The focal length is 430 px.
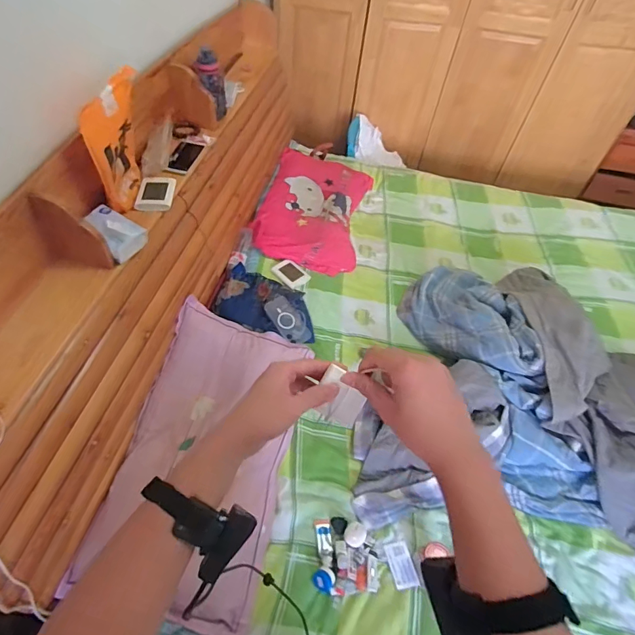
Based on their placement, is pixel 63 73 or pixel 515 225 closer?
pixel 63 73

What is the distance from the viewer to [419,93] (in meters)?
2.048

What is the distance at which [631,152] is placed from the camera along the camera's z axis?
7.143 feet

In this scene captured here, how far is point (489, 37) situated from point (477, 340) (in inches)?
54.22

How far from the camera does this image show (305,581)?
0.970m

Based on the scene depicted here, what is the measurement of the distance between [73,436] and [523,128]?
2202mm

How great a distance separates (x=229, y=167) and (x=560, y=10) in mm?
1428

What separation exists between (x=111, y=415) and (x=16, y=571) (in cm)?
32.1

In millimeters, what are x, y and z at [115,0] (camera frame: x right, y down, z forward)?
(-513, -797, 992)

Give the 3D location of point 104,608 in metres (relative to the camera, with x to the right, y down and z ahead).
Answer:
(-0.178, 0.240, 0.347)

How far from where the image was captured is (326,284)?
1.508 metres

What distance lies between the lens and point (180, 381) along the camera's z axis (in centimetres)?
110.6

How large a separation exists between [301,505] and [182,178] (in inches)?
36.39

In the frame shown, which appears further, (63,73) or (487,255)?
(487,255)

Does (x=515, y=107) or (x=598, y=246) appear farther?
(x=515, y=107)

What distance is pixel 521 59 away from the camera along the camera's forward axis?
1.847m

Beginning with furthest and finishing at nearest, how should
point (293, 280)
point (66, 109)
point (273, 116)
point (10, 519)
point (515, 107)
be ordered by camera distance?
1. point (515, 107)
2. point (273, 116)
3. point (293, 280)
4. point (66, 109)
5. point (10, 519)

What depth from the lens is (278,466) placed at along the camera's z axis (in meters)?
1.099

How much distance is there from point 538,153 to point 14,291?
87.87 inches

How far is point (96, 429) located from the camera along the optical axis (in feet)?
2.957

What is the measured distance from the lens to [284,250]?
150.3 centimetres

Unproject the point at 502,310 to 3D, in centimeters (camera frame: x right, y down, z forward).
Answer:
(53.9, -2.4, 133.0)

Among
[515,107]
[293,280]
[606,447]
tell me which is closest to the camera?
[606,447]
